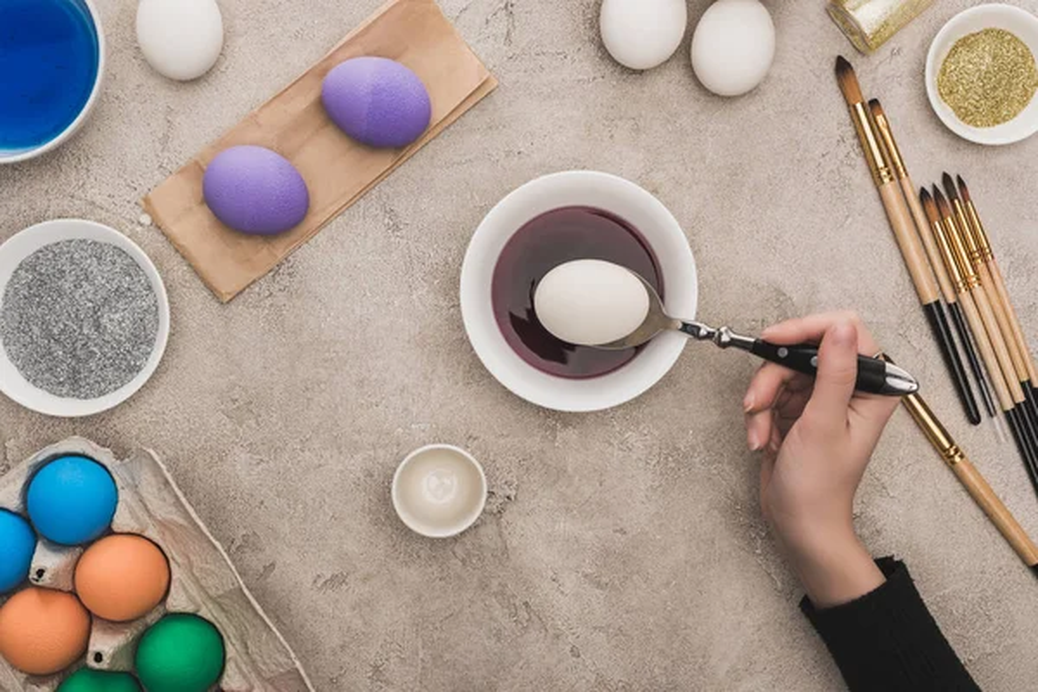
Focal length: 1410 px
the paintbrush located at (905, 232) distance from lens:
0.780m
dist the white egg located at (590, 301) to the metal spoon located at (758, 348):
0.093m
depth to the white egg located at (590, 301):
0.691m
